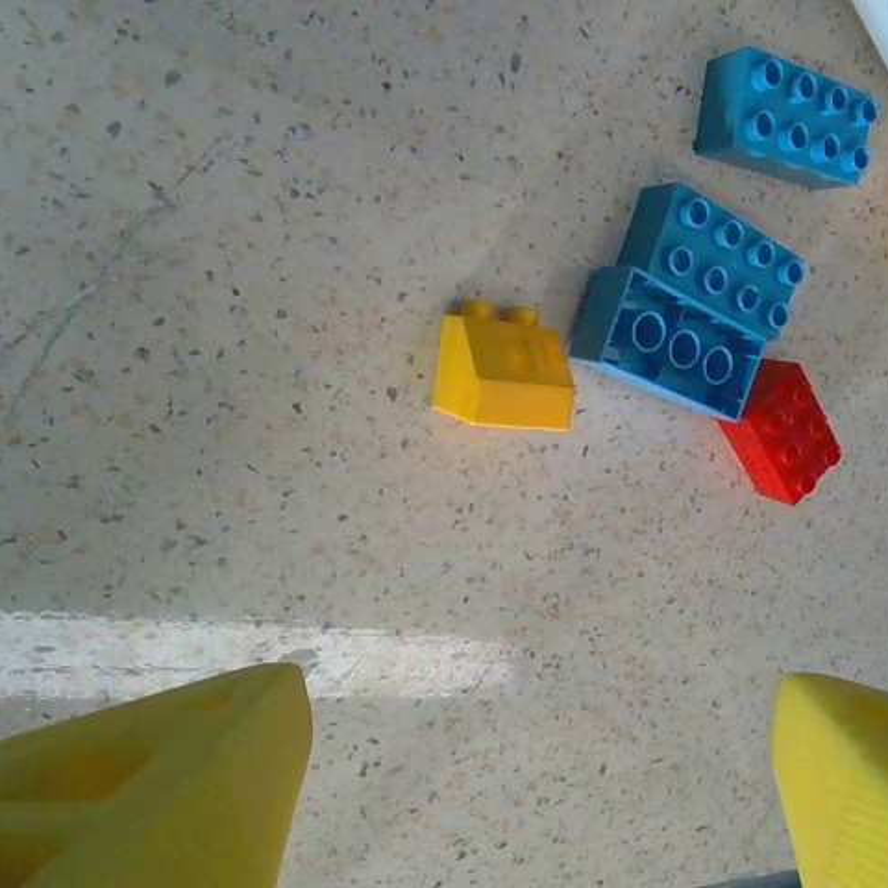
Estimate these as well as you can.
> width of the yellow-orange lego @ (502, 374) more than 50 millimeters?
no
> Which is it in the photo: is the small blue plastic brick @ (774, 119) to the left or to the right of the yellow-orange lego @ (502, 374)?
right
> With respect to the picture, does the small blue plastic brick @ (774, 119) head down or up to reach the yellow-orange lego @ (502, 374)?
down
